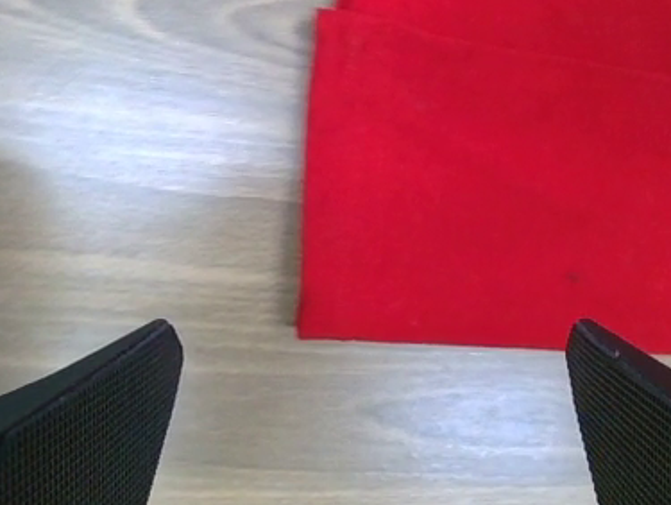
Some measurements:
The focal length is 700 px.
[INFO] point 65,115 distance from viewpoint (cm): 25.7
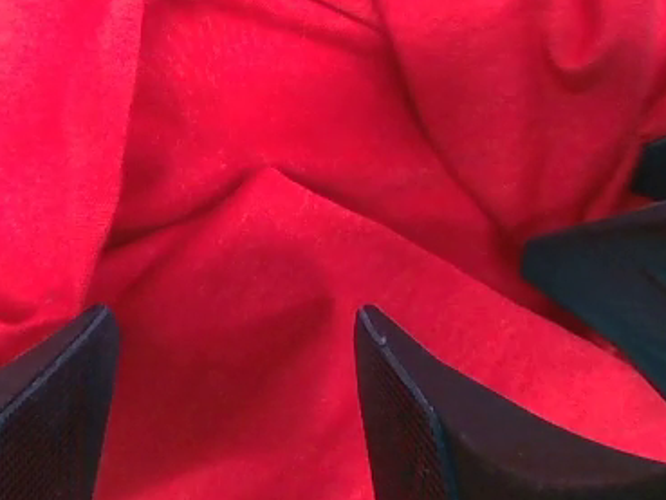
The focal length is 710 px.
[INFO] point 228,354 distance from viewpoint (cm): 16.2
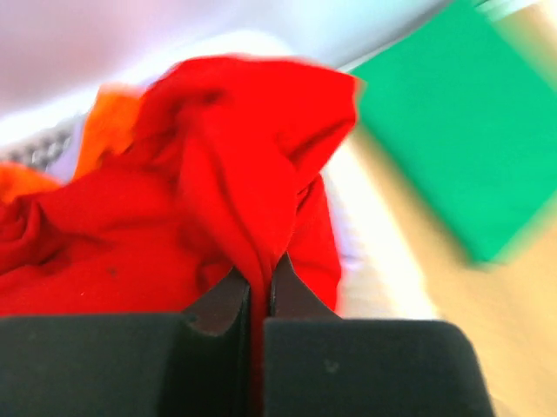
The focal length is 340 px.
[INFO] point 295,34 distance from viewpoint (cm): 31.6
